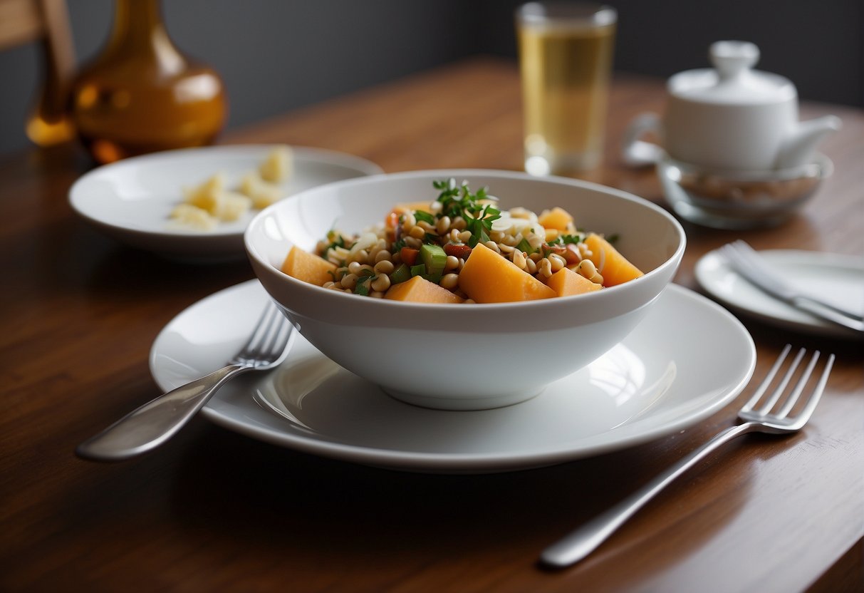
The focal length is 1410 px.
(1) The white teapot at (729, 117): less than 180 centimetres from camera?
Solution: Yes
(2) Looking at this photo, what's the depth of the silver fork at (747, 425)?
Solution: Approx. 63.9 centimetres
(3) Please tell me the depth of the large white plate at (466, 440) as seen from the camera.
Solution: Approx. 61.4 centimetres
(4) Range to the bowl foot at (464, 399)?
Solution: Approx. 62.9 centimetres
(5) Going by depth from the camera, is the white ceramic bowl at (466, 332) the nearer one relative to the spot at pixel (682, 160)?
Solution: Yes
(6) Check: the spot at pixel (560, 21) nearer than 200 centimetres to camera?
Solution: Yes
